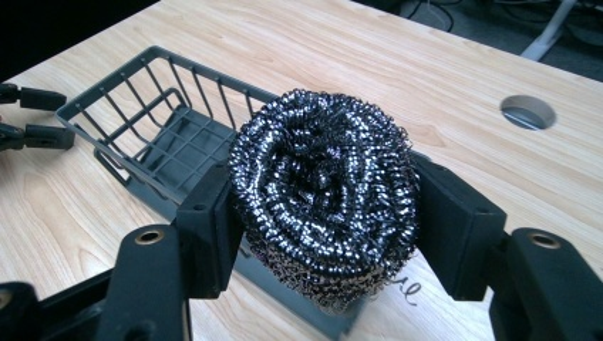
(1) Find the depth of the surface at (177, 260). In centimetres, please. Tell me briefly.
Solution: Relative to the camera, the surface at (177, 260) sits at a depth of 6.1 centimetres.
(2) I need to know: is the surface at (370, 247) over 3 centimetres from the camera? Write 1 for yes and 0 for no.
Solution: 1
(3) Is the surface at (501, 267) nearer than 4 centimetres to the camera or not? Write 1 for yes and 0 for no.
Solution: 0
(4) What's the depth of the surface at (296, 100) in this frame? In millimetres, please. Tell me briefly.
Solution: In this image, the depth of the surface at (296, 100) is roughly 92 millimetres.
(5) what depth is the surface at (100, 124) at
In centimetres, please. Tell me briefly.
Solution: The range from the camera to the surface at (100, 124) is 35.6 centimetres.
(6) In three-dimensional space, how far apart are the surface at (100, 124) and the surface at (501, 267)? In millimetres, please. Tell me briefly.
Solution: Going straight from the surface at (100, 124) to the surface at (501, 267) covers 406 millimetres.
